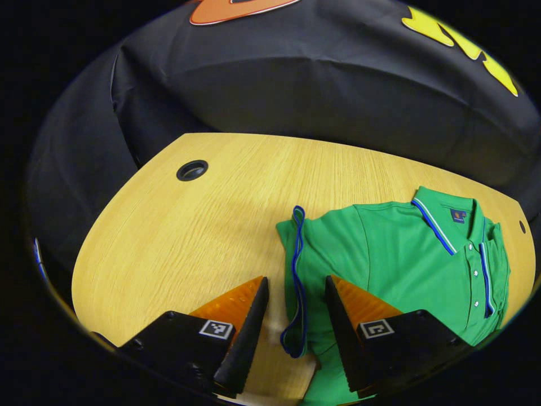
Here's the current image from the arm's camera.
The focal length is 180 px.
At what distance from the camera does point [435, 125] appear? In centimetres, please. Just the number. 19.5
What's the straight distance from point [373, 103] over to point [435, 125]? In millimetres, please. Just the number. 132
